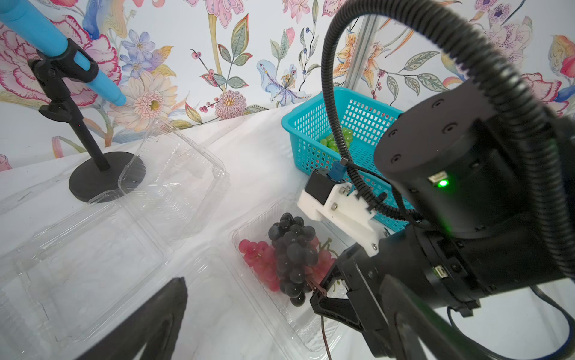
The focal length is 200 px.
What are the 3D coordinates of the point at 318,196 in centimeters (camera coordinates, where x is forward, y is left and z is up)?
(20.1, -3.3, -1.9)

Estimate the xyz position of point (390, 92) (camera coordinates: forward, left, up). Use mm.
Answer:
(669, -349, 256)

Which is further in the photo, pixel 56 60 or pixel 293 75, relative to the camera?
pixel 293 75

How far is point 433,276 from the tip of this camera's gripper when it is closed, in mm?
106

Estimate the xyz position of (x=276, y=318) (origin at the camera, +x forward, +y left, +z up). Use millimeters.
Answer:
(260, 11, -172)

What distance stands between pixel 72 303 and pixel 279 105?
0.591m

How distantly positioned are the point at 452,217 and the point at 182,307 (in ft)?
0.458

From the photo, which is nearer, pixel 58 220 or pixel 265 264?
pixel 265 264

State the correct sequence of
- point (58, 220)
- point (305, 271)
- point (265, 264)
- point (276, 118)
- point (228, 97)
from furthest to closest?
point (276, 118) > point (228, 97) > point (58, 220) > point (265, 264) > point (305, 271)

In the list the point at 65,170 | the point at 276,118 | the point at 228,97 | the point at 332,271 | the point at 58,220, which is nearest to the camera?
the point at 332,271

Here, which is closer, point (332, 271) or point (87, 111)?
point (332, 271)

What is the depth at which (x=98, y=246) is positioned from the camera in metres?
0.292

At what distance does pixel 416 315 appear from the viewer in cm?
7.2

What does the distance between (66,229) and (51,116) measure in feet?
0.515

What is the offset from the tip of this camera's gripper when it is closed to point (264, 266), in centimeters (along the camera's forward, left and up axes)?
(16.7, 2.6, -6.0)

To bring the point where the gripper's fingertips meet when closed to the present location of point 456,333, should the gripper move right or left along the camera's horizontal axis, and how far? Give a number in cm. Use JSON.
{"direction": "right", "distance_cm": 5.4}

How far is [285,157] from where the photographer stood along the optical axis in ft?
1.559

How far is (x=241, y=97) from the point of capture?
55.0 centimetres

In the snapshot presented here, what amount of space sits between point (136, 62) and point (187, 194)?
254 mm

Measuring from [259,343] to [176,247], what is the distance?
0.171 meters

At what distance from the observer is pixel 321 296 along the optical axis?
208mm

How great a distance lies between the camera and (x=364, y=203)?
19.2cm

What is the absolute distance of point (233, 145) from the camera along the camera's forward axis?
481mm

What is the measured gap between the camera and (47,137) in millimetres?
373

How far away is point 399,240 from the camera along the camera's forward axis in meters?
0.163

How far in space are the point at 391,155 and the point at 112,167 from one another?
450 mm

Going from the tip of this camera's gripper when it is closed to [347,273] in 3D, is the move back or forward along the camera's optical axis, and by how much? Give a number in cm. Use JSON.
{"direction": "forward", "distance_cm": 6.0}
